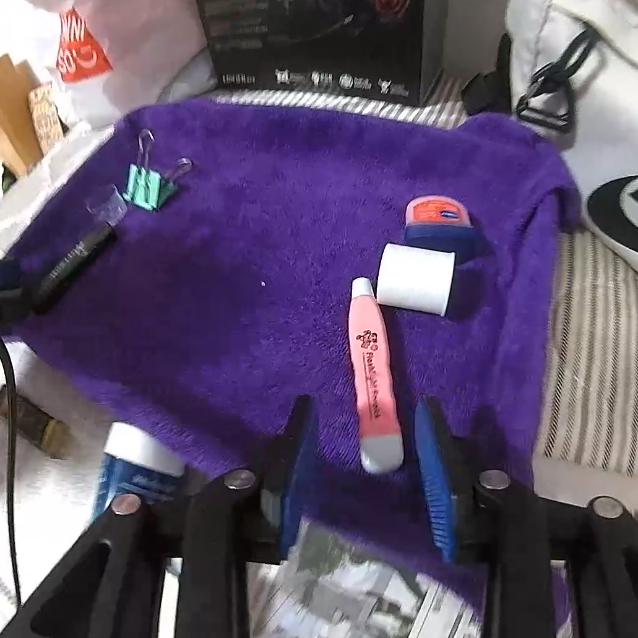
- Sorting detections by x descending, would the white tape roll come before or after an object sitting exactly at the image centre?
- Before
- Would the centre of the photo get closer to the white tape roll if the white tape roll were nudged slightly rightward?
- No
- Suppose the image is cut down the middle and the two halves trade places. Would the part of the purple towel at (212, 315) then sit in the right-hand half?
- Yes
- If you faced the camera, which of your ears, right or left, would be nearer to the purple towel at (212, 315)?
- Right
